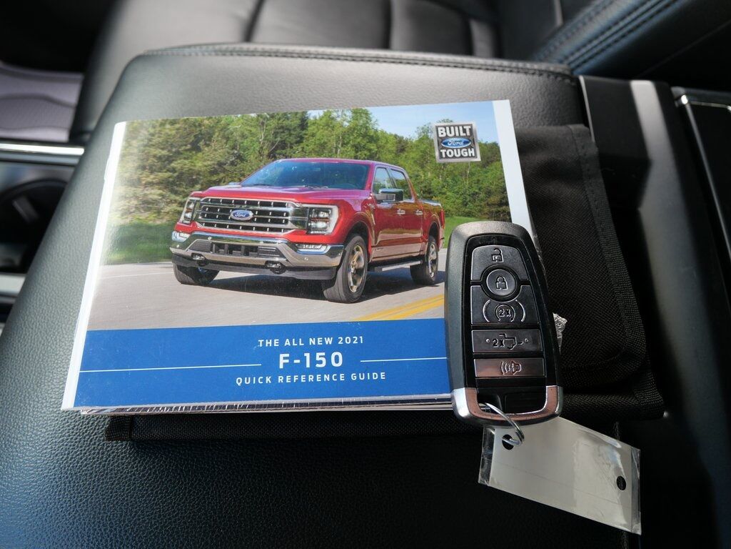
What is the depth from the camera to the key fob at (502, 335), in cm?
20.2
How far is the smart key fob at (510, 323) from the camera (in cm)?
20.2
